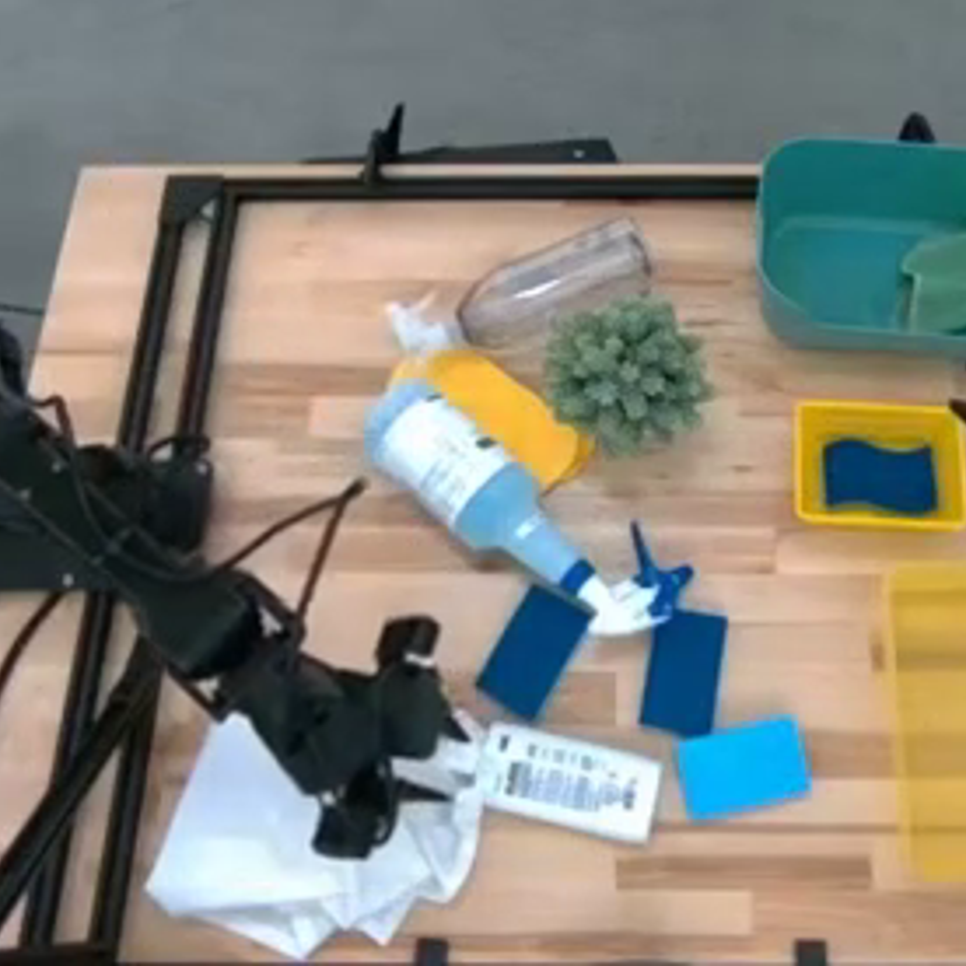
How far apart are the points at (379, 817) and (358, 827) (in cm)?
1.7
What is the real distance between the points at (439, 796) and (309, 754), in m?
0.19
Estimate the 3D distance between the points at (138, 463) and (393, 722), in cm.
32.5
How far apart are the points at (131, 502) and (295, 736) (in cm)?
30.3
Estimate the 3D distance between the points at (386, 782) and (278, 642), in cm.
15.1
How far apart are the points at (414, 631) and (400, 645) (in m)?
0.01
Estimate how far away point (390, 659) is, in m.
0.87
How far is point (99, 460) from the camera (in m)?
0.89
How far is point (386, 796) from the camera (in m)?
0.81
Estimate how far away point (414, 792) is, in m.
0.84
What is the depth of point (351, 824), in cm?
78.5
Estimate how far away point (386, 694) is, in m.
0.80
